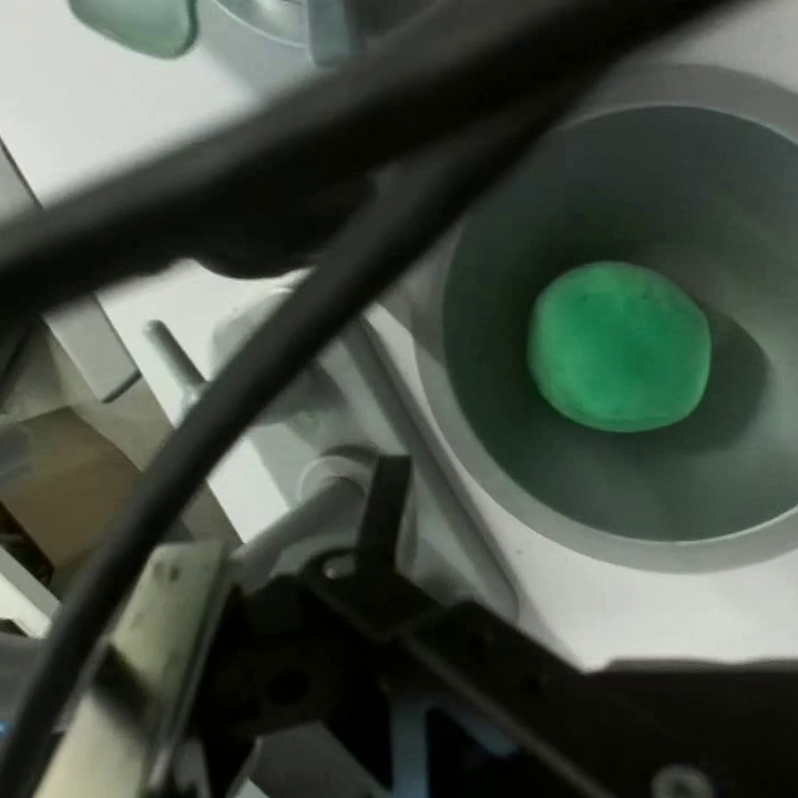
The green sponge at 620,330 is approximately 62 millimetres in width.
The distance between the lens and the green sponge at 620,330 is 269 millimetres.
